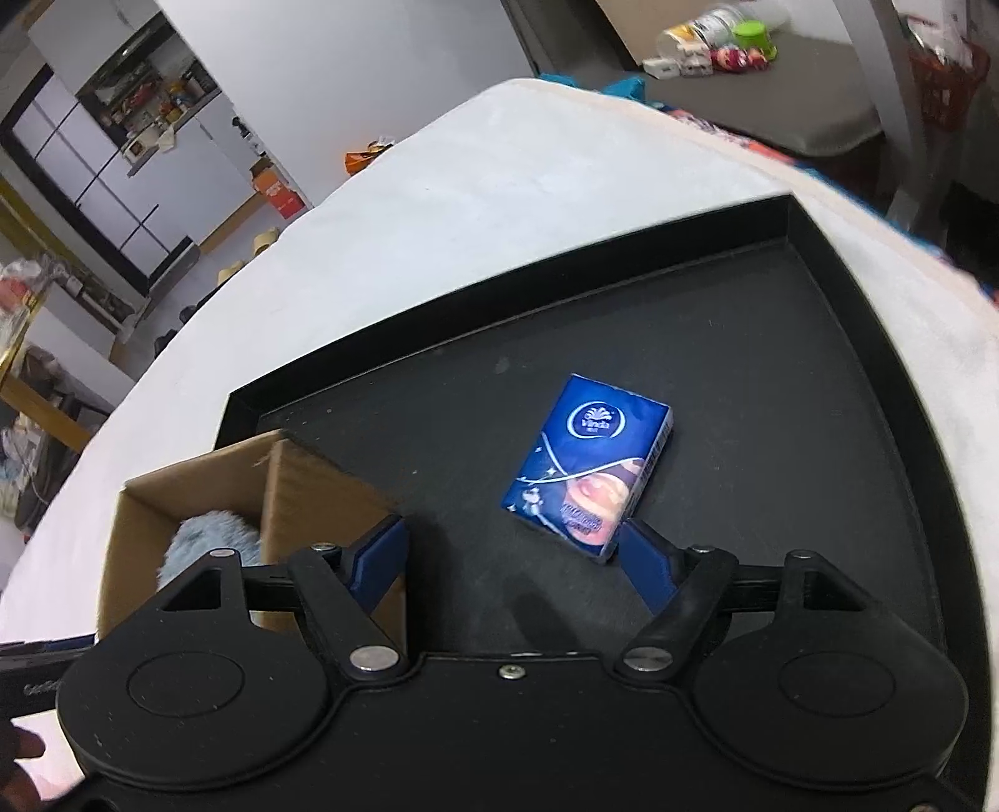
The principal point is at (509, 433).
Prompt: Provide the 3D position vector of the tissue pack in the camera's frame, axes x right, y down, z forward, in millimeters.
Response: (29, 18, 174)

